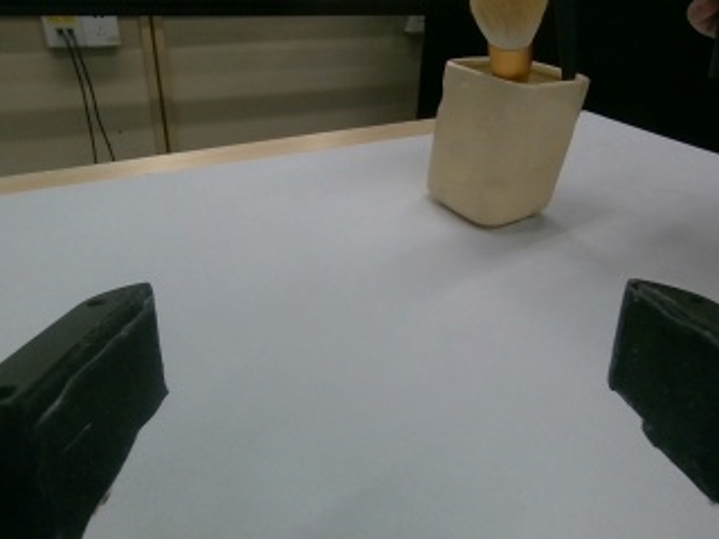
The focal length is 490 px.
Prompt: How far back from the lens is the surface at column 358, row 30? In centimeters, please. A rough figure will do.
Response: 165 cm

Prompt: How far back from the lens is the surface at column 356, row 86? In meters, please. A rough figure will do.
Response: 1.76 m

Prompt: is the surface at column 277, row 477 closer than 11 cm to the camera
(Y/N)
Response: N

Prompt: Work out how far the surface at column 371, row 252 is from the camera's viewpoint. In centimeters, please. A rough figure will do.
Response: 34 cm

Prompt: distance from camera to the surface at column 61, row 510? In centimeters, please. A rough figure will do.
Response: 6 cm

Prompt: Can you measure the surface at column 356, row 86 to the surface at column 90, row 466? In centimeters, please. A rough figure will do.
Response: 183 cm

